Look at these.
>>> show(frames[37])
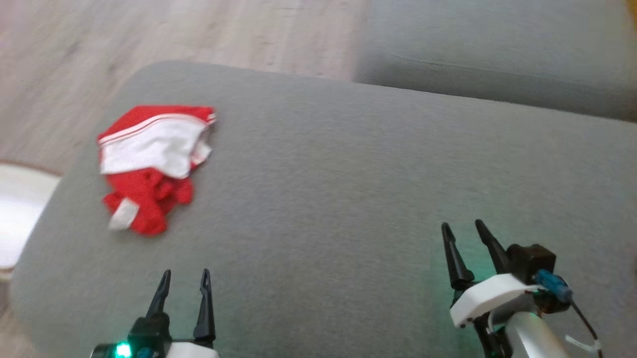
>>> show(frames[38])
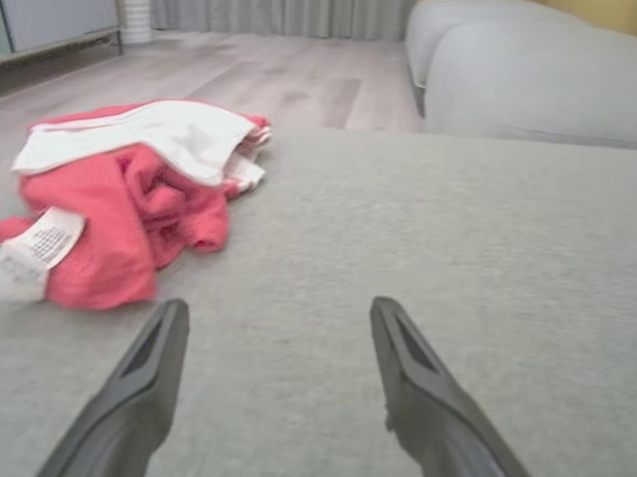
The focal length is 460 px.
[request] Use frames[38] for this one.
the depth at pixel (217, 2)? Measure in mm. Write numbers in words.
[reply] Three thousand six hundred two millimetres.
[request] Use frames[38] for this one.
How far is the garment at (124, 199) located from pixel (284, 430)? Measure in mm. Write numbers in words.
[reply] One hundred thirty-one millimetres.
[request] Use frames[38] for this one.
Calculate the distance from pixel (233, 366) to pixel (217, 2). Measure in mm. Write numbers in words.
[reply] Three thousand nine hundred fifty-six millimetres.
